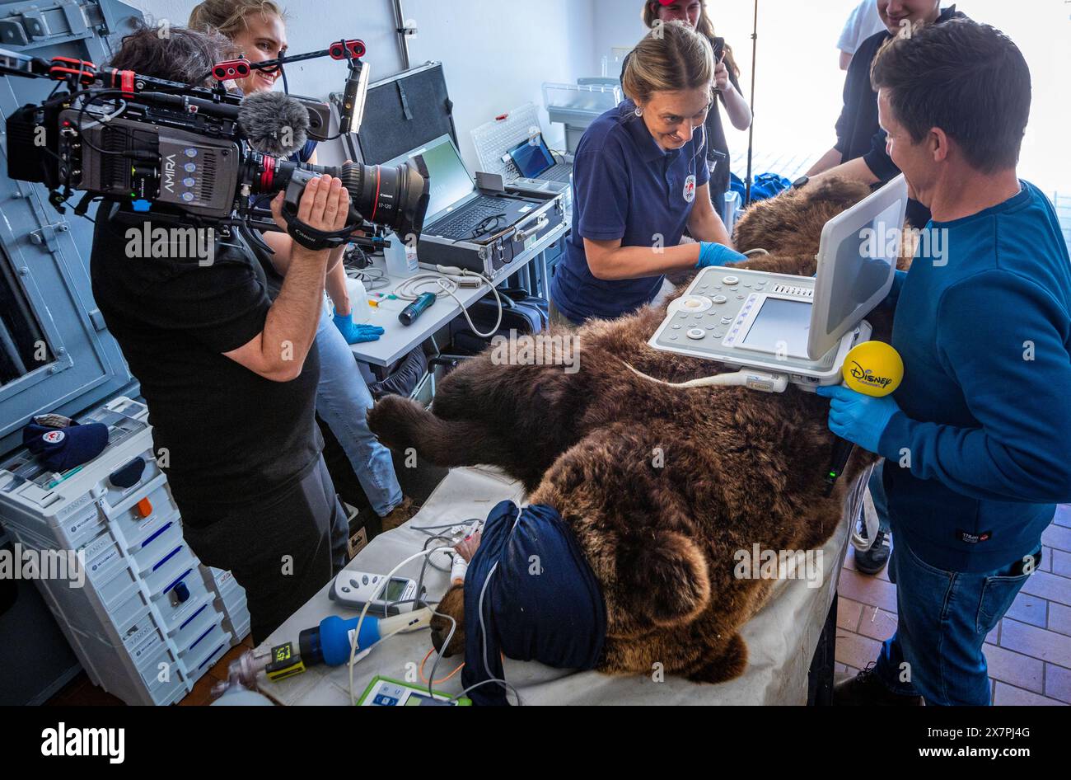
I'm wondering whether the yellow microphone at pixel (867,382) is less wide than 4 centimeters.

No

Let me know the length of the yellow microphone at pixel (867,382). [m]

close to 0.256 meters

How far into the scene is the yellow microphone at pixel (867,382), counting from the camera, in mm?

It's 1415 millimeters away.

